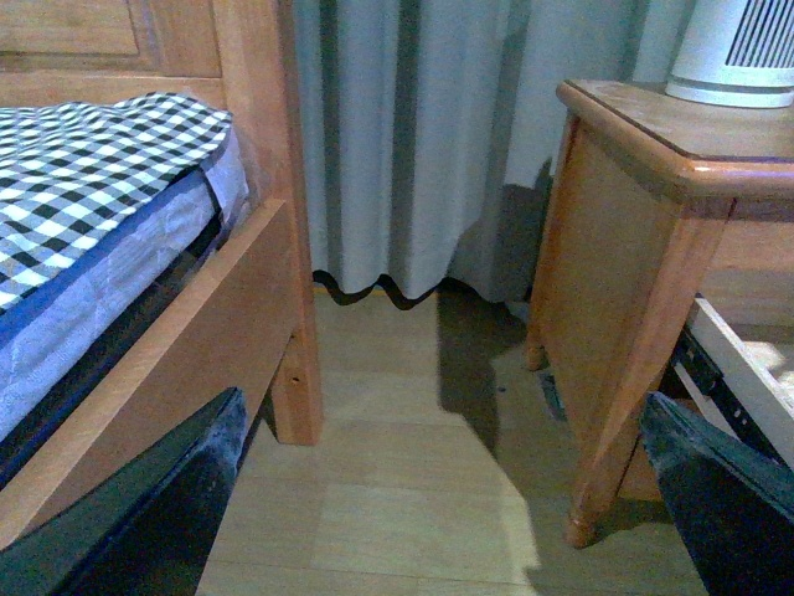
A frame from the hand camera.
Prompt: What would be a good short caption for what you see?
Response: Wooden bed frame and cabinet near a curtain

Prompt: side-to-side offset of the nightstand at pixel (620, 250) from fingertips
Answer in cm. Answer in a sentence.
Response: The left-right offset of the nightstand at pixel (620, 250) with respect to the end effector is 21.3cm right.

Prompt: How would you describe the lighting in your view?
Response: Dim, with strong shadows

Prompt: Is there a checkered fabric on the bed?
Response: Yes, a checkered fabric lies on the bed.

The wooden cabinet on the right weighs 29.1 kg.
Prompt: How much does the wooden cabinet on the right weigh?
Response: The wooden cabinet on the right weighs 29.1 kg.

